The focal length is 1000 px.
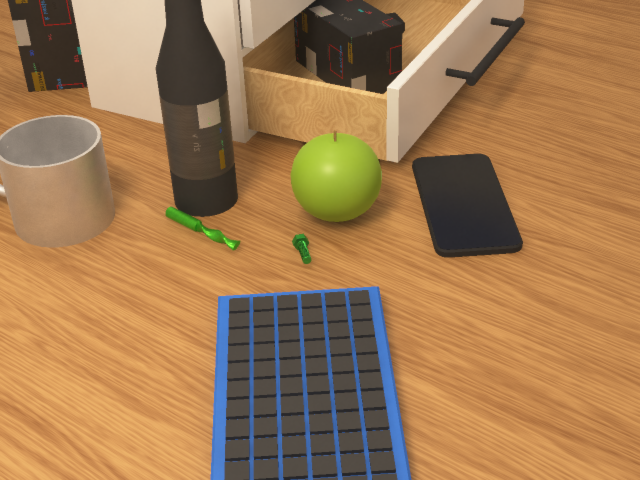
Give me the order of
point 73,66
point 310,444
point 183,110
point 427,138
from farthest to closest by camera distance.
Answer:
point 73,66 > point 427,138 > point 183,110 > point 310,444

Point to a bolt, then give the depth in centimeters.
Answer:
(302,247), 86.1 centimeters

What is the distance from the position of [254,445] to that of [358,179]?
28.2cm

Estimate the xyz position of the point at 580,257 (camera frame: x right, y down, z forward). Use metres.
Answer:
(0.222, 0.015, 0.852)

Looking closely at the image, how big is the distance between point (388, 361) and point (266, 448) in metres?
0.121

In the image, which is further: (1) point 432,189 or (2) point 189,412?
(1) point 432,189

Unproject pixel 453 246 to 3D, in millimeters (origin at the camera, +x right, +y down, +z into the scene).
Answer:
(114, 6, 857)

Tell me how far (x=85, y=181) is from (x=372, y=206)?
0.259 metres

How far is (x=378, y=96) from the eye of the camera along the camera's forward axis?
3.088ft

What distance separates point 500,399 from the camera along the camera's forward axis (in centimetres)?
71.8

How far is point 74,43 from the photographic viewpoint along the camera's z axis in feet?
3.643

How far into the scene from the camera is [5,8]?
4.405 feet

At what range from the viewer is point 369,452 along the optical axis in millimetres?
663

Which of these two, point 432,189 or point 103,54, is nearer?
point 432,189

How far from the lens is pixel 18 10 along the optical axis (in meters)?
1.082

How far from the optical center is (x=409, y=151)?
1.004 m

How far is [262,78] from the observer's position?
3.250 ft

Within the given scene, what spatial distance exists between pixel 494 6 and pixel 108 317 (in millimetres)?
587
